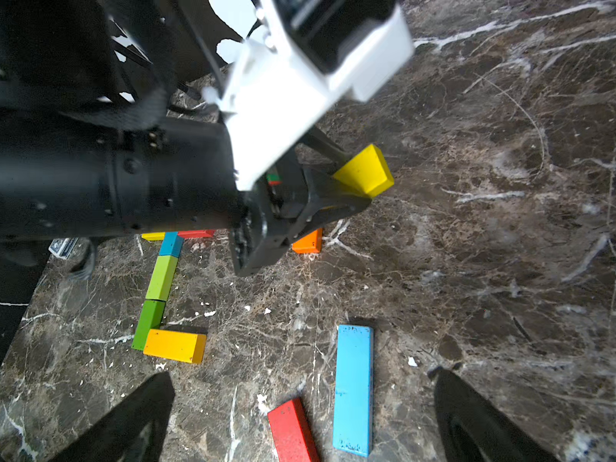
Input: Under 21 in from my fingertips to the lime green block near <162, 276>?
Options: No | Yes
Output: Yes
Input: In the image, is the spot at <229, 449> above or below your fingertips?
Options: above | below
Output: below
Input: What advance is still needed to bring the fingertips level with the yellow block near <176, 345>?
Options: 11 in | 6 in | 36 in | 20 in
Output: 6 in
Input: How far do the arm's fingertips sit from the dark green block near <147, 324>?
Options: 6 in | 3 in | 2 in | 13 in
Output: 13 in
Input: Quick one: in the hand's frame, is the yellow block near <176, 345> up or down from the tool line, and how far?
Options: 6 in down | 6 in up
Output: 6 in down
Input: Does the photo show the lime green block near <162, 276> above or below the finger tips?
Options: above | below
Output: above
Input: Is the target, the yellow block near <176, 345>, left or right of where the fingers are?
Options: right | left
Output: left
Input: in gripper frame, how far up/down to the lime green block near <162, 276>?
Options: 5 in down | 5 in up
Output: 5 in down
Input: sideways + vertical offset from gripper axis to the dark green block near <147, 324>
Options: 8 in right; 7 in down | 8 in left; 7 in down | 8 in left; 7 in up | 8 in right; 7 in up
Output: 8 in left; 7 in down
